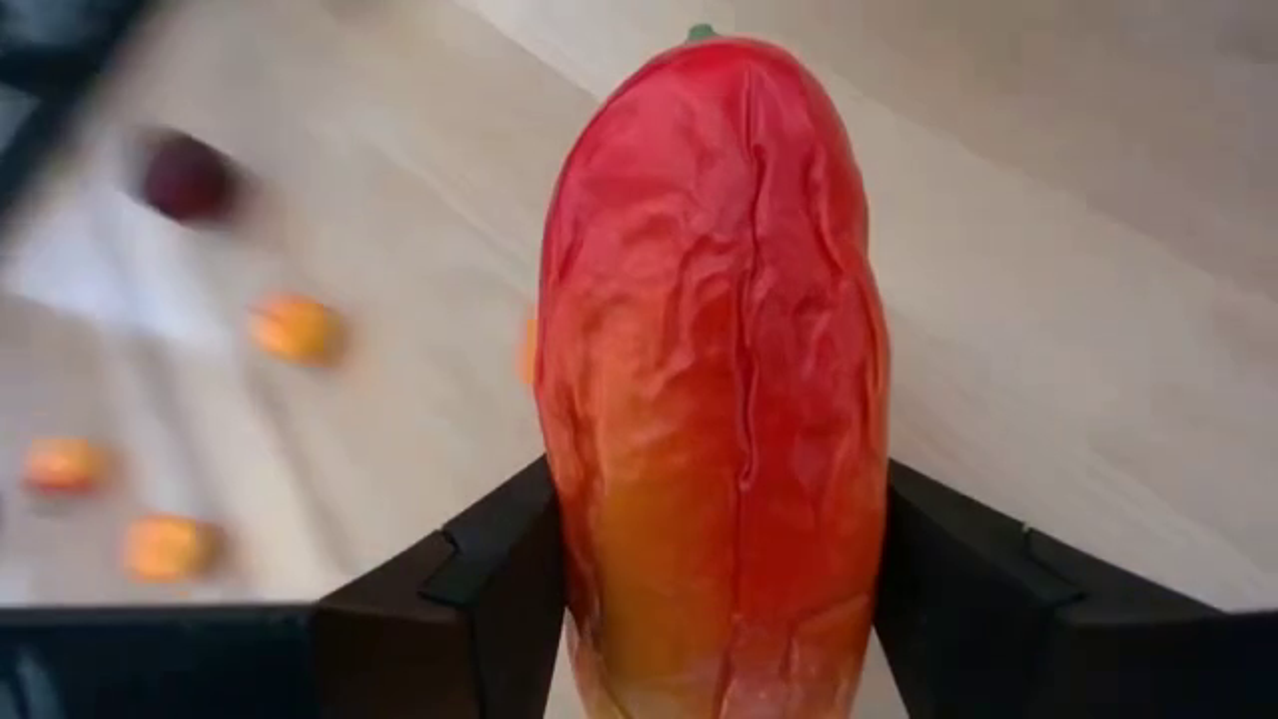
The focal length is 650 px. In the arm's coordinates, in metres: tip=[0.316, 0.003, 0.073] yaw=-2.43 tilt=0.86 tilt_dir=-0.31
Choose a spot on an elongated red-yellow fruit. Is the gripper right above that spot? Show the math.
Elongated red-yellow fruit: at (711, 336)
Where the gripper would land: (704, 471)
Gap right in the image ≈ 0.018 m
Gap up in the image ≈ 0.009 m
Image right, in the arm's axes = (cos(yaw), sin(yaw)) = (cos(-2.43), sin(-2.43)) = (-0.757, -0.653)
Image up, in the arm's axes = (-sin(yaw), cos(yaw)) = (0.653, -0.757)
Move = gap right * image right + gap up * image up = 0.018 * (-0.757, -0.653) + 0.009 * (0.653, -0.757) = (-0.008, -0.019) m
Target = tip + move = (0.316, 0.003) + (-0.008, -0.019) = (0.308, -0.016) m
Distance to move = sqrt((-0.008)^2 + (-0.019)^2) = 0.021 m
Lined up (within 0.02 m)? 0.021 >= 0.02, so no
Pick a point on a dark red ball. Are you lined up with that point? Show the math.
Dark red ball: at (188, 176)
Where the gripper would land: (704, 471)
Gap right in the image ≈ -0.287 m
Gap up in the image ≈ 0.175 m
Image right, in the arm's axes = (cos(yaw), sin(yaw)) = (cos(-2.43), sin(-2.43)) = (-0.757, -0.653)
Image up, in the arm's axes = (-sin(yaw), cos(yaw)) = (0.653, -0.757)
Move = gap right * image right + gap up * image up = -0.287 * (-0.757, -0.653) + 0.175 * (0.653, -0.757) = (0.332, 0.055) m
Target = tip + move = (0.316, 0.003) + (0.332, 0.055) = (0.648, 0.058) m
Distance to move = sqrt(0.332^2 + 0.055^2) = 0.337 m
Lined up (within 0.02 m)? 0.337 >= 0.02, so no
